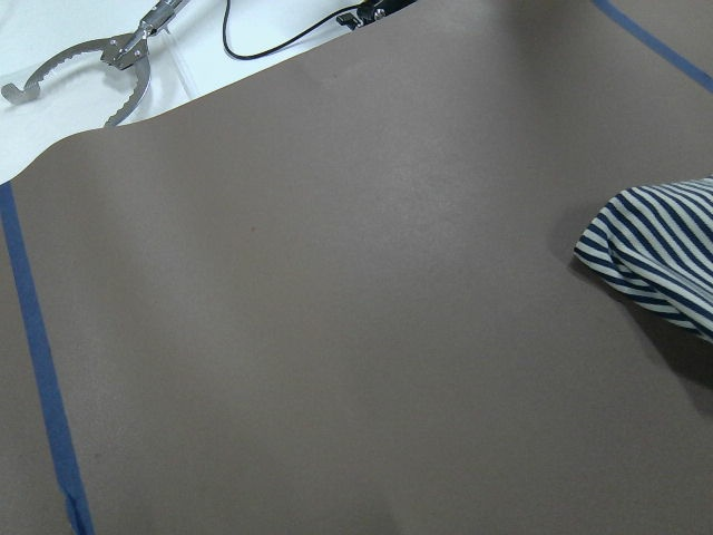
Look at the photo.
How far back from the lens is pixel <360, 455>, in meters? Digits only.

0.220

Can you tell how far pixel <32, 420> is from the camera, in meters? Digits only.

0.240

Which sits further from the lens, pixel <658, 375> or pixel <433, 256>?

pixel <433, 256>

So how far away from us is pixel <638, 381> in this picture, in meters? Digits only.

0.224

